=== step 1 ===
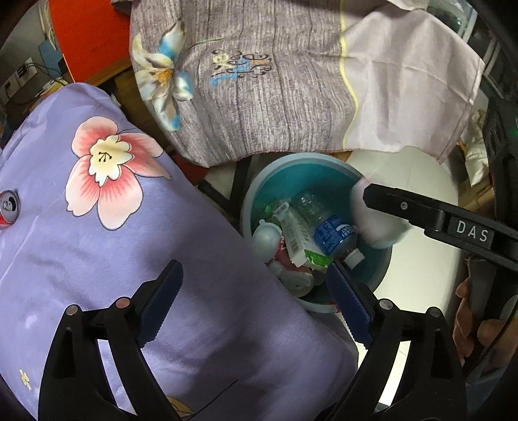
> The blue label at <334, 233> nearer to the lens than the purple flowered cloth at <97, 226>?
No
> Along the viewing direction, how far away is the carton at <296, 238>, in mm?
330 millimetres
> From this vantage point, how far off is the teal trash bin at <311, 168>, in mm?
307 millimetres
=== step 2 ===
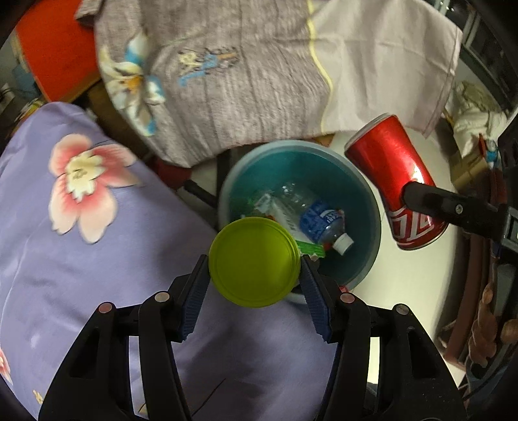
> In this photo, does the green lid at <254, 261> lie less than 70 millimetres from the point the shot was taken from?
No
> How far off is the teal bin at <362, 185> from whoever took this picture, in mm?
273 millimetres
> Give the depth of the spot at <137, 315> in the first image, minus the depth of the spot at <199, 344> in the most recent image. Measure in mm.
-59 millimetres
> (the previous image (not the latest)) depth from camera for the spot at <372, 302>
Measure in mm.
71 millimetres
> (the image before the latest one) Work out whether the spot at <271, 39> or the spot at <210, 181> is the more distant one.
The spot at <210, 181>
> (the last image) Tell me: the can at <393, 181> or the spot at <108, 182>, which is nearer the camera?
The can at <393, 181>
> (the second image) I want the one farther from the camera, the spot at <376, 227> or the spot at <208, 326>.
The spot at <376, 227>
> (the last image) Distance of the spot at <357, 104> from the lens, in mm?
386 millimetres
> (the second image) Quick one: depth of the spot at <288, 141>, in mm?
288 millimetres
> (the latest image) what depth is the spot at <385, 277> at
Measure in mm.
609 millimetres
